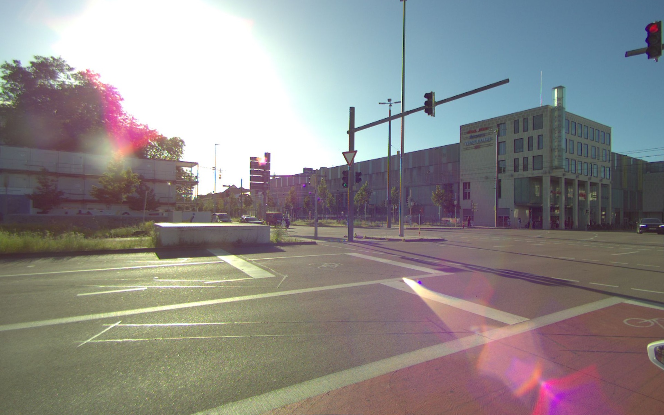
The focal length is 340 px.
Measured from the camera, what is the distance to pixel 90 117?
46.5 meters

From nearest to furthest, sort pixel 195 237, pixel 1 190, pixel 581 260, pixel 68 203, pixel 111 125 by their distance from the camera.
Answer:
pixel 581 260, pixel 195 237, pixel 1 190, pixel 68 203, pixel 111 125

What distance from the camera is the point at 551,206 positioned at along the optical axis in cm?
7267

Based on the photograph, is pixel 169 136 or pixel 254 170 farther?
pixel 169 136

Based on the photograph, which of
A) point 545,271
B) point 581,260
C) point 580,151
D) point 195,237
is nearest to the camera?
point 545,271

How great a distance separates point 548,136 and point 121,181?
65.4 meters

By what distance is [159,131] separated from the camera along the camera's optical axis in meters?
66.2

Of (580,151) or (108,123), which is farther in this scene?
(580,151)

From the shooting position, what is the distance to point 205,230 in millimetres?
12407

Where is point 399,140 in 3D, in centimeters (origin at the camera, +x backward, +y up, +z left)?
(-1982, 389, -380)

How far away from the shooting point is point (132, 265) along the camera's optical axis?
8241 millimetres

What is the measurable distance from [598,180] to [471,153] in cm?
2790

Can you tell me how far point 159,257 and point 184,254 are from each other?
1.04 metres

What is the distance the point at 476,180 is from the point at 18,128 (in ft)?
255

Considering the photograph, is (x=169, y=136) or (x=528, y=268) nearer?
(x=528, y=268)

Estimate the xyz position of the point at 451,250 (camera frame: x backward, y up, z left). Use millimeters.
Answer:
(-12524, -1428, -4288)

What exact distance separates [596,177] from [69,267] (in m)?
88.0

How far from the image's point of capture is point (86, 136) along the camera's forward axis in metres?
49.5

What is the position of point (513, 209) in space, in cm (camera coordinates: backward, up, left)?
(-6490, 14, -3405)

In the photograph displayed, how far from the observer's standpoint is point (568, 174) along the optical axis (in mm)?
64627

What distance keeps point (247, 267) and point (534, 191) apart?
69191 millimetres

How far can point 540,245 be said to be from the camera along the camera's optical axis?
15341mm

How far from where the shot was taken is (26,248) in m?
9.69
